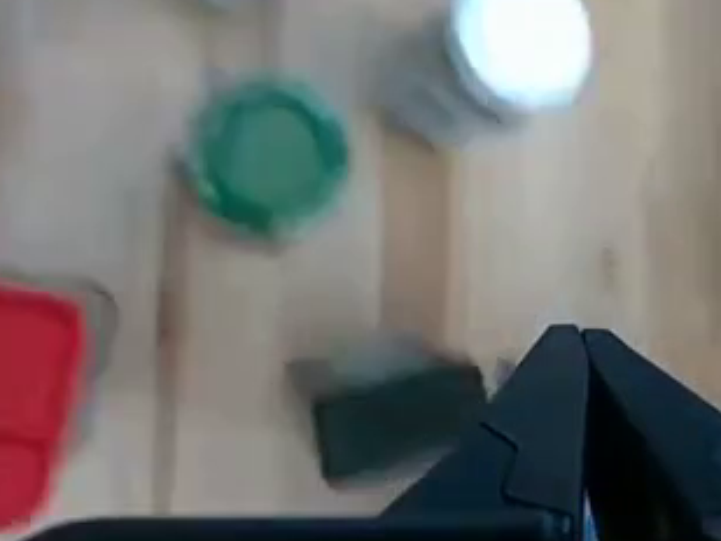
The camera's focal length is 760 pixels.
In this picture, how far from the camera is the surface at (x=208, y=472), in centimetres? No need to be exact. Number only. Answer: 32
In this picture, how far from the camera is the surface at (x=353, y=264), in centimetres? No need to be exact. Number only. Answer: 33
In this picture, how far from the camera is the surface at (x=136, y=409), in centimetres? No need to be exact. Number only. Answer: 32
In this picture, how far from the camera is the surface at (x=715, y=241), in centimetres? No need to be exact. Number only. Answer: 36
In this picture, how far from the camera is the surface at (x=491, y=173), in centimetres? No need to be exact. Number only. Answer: 34
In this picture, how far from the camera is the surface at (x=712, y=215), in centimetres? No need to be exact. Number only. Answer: 36
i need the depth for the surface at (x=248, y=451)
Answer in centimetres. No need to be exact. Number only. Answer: 33
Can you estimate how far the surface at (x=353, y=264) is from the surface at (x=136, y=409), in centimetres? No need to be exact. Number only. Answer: 10
